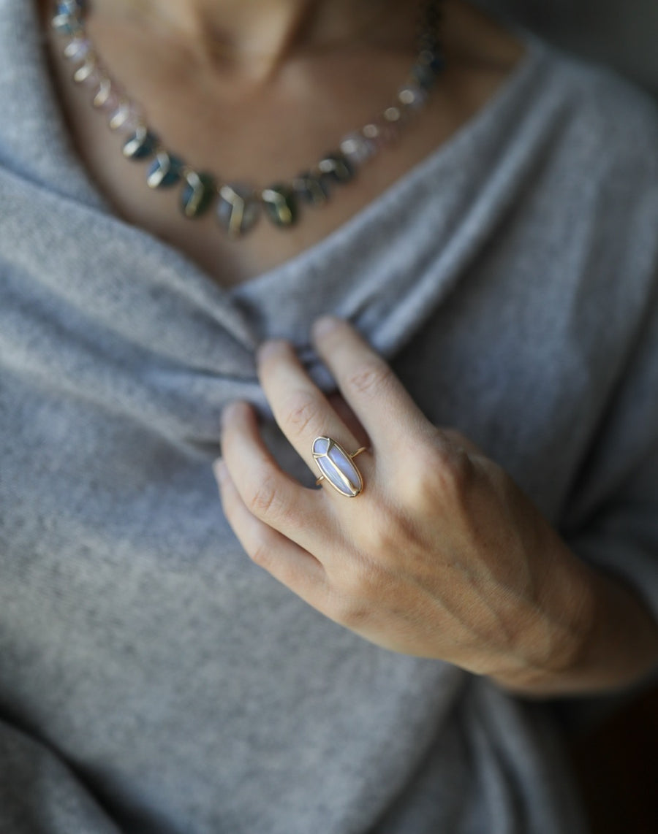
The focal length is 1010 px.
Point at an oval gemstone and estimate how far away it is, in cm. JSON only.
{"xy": [337, 466], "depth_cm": 32.8}
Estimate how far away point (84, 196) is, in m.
0.372
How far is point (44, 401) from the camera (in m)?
0.375
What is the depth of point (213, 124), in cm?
41.5
